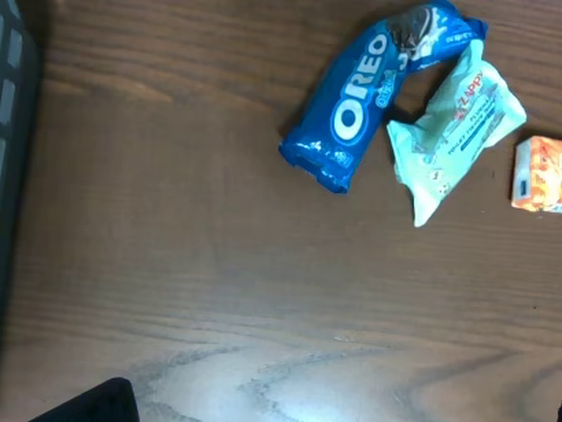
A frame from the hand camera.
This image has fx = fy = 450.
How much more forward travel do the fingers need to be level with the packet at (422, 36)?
28.1 centimetres
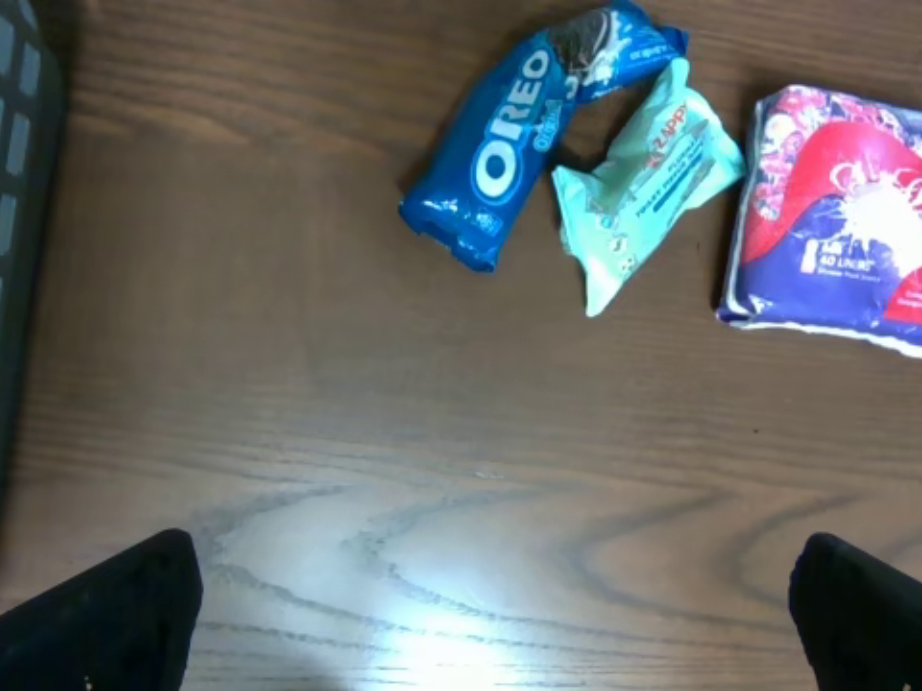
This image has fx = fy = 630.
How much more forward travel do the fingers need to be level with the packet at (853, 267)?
22.8 centimetres
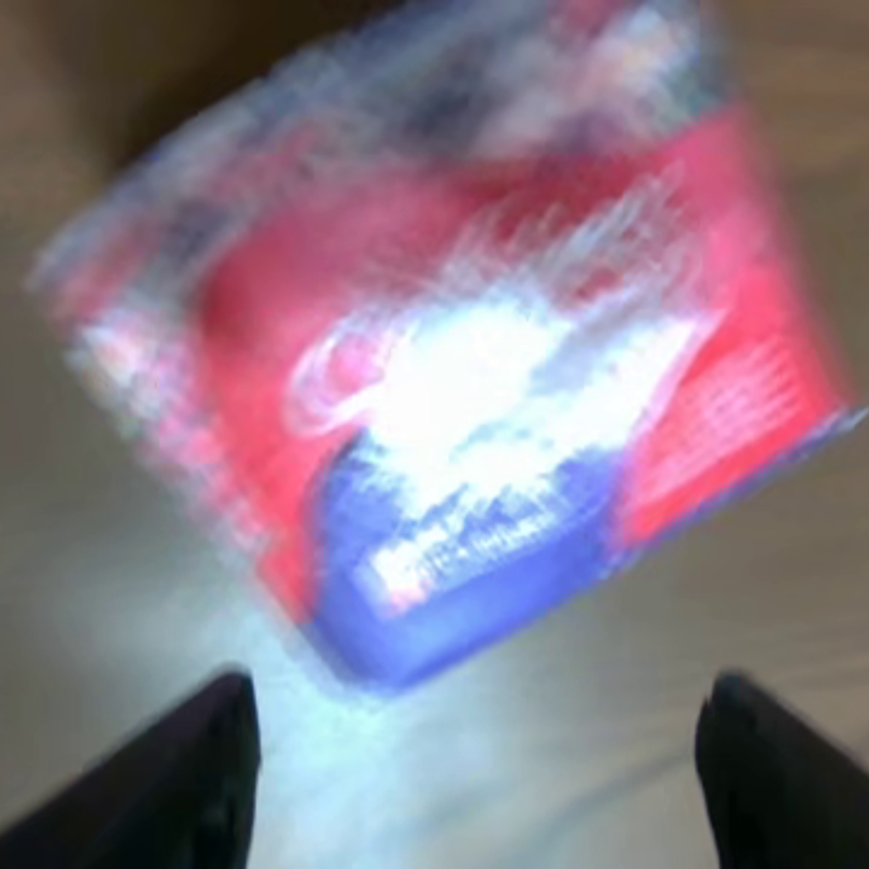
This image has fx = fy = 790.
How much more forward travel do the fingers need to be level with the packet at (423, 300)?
6.0 centimetres
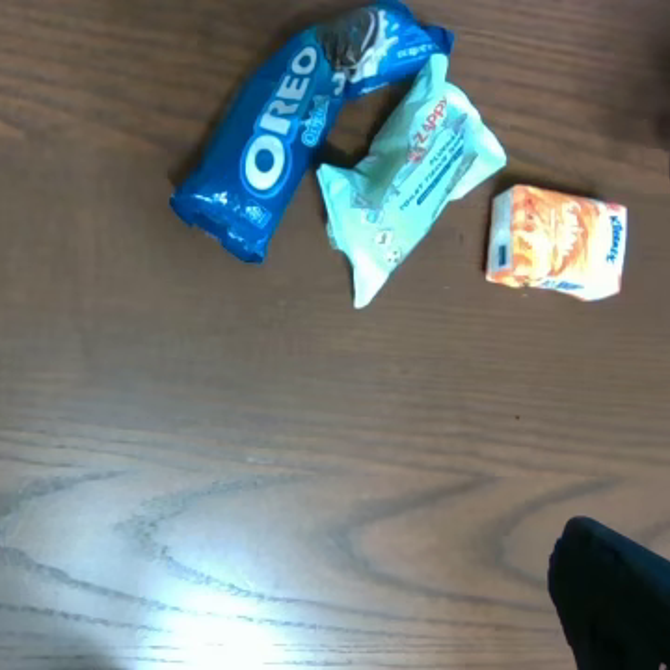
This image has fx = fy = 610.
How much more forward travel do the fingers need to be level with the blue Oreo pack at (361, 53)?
28.0 centimetres
